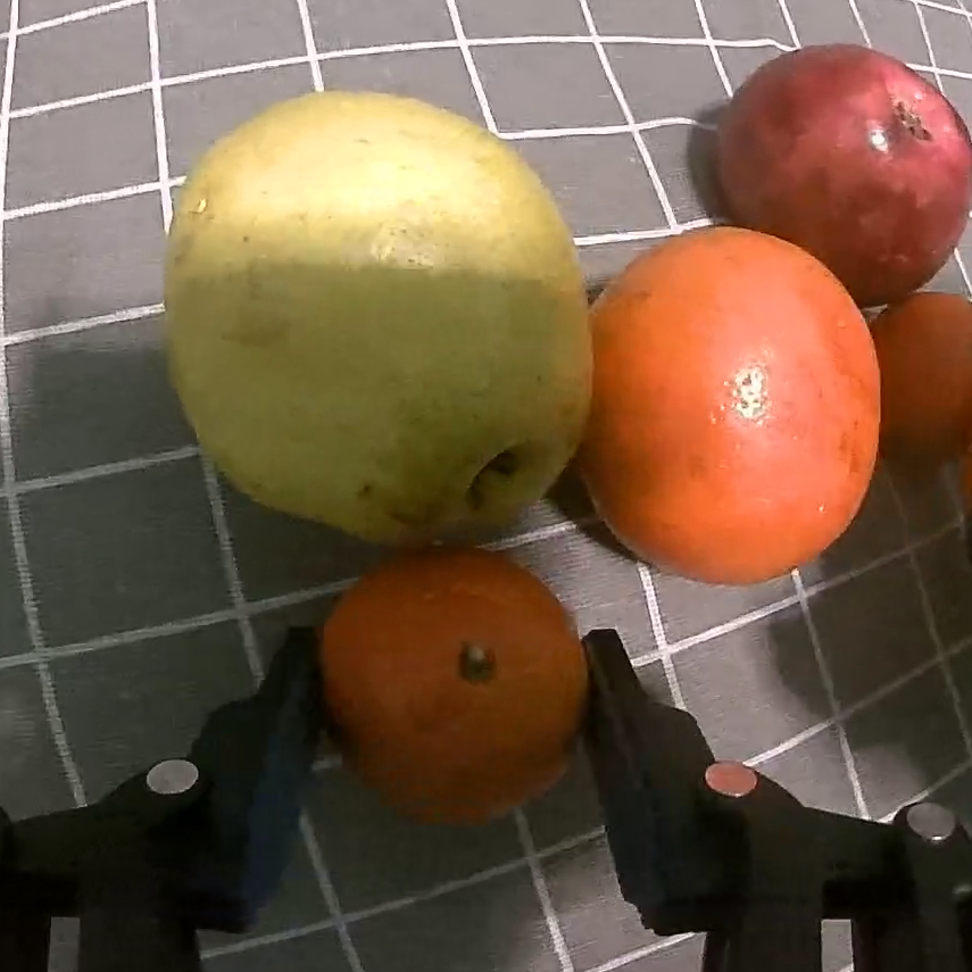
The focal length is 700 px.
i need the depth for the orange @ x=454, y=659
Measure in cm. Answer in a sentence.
The estimated depth of the orange @ x=454, y=659 from the camera is 9.1 centimetres.
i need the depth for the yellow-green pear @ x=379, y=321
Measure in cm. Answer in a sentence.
The estimated depth of the yellow-green pear @ x=379, y=321 from the camera is 8.4 centimetres.
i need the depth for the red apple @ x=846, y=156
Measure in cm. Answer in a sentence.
The estimated depth of the red apple @ x=846, y=156 from the camera is 12.1 centimetres.
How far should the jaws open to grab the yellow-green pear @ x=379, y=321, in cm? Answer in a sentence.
The yellow-green pear @ x=379, y=321 measures 6.1 centimetres across.
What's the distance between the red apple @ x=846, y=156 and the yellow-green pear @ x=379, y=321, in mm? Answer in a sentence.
The straight-line distance between the red apple @ x=846, y=156 and the yellow-green pear @ x=379, y=321 is 112 millimetres.
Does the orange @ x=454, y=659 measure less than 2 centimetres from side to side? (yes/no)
No
